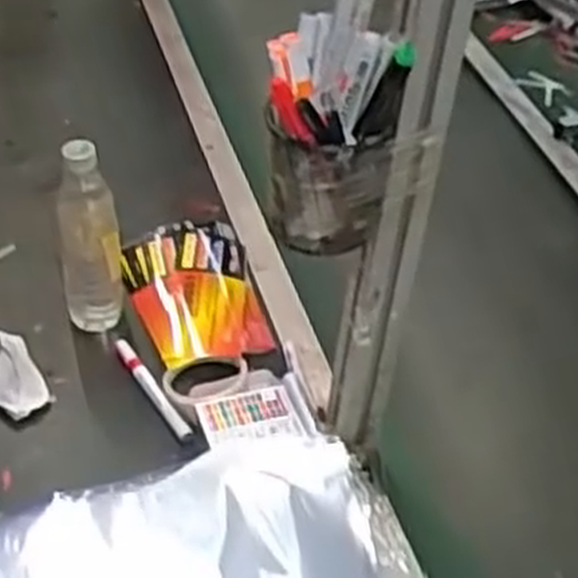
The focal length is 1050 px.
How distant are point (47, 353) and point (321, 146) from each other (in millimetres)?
489

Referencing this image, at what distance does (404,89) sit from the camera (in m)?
0.727

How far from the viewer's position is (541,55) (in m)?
1.711

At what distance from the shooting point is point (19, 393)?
1031 millimetres

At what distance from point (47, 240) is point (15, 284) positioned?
7.6 cm

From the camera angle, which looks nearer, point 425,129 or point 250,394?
point 425,129

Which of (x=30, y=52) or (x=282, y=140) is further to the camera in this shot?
(x=30, y=52)

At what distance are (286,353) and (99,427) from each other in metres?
0.207

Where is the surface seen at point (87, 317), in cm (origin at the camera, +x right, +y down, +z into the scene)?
(-21.5, 3.0, 111.2)

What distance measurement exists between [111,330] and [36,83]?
0.600 metres

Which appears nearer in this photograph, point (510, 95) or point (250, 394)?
point (250, 394)

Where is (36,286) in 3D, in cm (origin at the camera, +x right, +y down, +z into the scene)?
(-28.0, -0.3, 115.5)

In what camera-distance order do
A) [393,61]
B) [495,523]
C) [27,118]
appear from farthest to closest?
1. [27,118]
2. [495,523]
3. [393,61]

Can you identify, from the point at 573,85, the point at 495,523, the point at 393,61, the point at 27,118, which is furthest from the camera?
the point at 573,85

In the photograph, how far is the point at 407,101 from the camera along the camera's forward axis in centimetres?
73.8

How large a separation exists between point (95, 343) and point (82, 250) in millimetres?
120

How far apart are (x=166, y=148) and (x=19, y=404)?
20.43 inches

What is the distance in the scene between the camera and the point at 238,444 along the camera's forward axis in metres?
0.971

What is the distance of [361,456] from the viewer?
1.008 metres

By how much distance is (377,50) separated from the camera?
0.713m

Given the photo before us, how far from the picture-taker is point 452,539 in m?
1.057

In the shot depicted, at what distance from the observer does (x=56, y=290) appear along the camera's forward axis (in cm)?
114.3

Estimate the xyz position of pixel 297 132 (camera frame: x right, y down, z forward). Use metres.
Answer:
(0.005, -0.106, 0.719)
